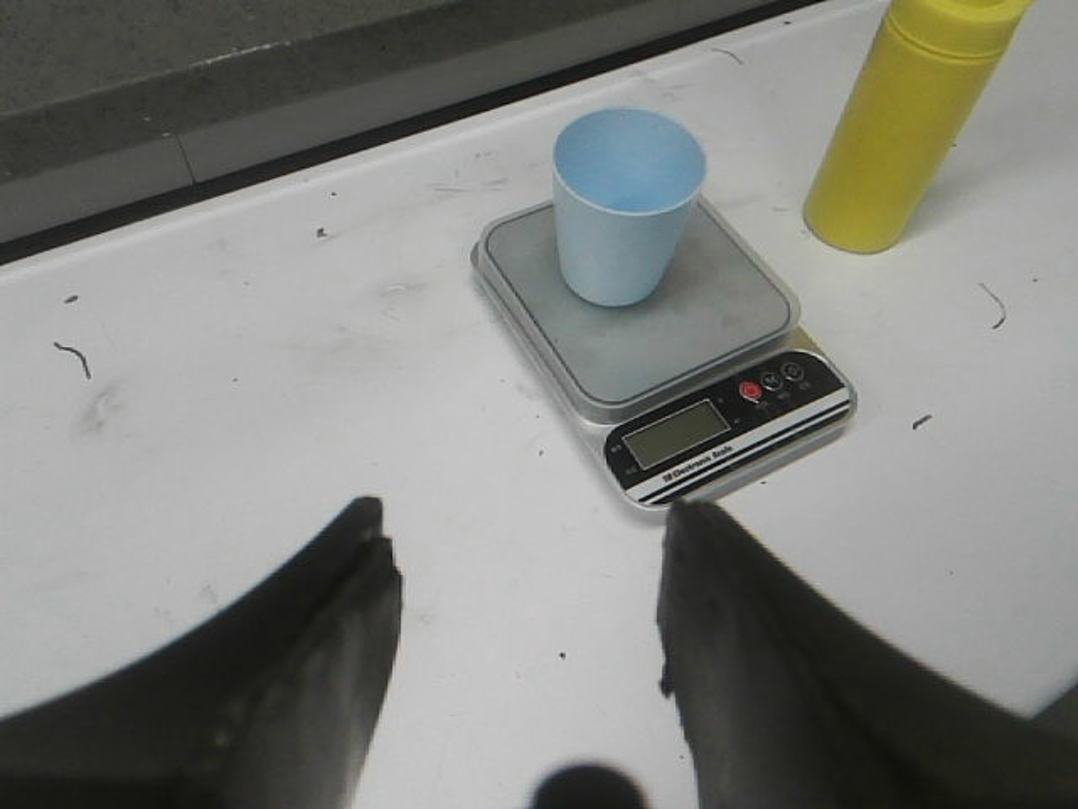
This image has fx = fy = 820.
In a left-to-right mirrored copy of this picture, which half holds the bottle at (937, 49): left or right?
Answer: left
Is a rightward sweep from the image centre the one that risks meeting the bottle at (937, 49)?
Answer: yes
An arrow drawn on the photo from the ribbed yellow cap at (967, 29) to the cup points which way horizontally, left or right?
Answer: left
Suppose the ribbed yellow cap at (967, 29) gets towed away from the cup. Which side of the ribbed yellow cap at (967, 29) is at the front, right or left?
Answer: right
